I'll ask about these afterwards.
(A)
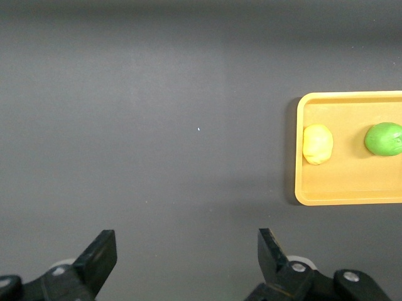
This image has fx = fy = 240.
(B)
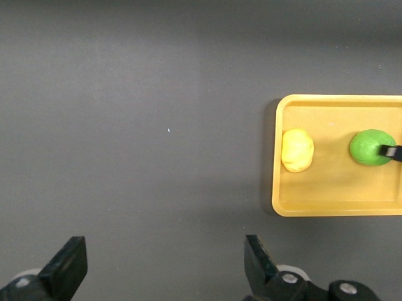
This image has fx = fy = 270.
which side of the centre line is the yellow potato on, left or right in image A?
right

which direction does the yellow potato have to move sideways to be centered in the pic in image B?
left

